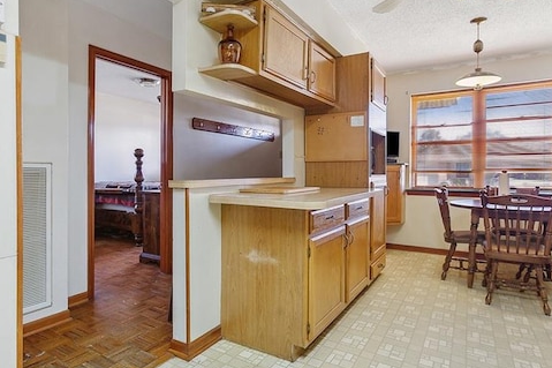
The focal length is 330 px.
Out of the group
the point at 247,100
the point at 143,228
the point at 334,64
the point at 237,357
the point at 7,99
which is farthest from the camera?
the point at 143,228

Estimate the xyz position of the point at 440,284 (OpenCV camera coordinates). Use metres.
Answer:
(1.63, 0.99, 3.26)

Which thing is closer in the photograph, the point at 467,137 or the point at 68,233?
the point at 68,233

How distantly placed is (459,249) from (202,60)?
4.02m

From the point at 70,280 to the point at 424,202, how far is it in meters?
4.19

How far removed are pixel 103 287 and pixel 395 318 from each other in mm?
2566

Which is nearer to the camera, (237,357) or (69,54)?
(237,357)

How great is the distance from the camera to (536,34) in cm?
342

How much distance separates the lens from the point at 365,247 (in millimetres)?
2876

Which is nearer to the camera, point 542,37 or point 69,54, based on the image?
point 69,54

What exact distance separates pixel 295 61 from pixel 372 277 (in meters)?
2.05

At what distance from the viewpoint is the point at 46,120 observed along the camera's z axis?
7.49 ft

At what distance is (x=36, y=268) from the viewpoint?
7.39ft

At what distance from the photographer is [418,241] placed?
4595mm

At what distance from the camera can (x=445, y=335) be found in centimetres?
223

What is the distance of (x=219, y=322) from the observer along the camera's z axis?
85.8 inches

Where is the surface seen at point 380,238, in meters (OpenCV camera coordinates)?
(1.08, 0.55, 3.39)

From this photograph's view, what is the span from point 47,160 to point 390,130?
4.17 meters

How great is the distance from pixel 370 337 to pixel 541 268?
1.73 m

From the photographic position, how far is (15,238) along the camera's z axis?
49.6 inches

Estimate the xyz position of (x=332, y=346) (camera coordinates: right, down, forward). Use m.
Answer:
(0.35, 1.01, 2.07)

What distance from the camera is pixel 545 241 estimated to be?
8.92 feet

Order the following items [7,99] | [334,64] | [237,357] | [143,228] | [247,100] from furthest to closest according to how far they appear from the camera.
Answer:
[143,228]
[334,64]
[247,100]
[237,357]
[7,99]
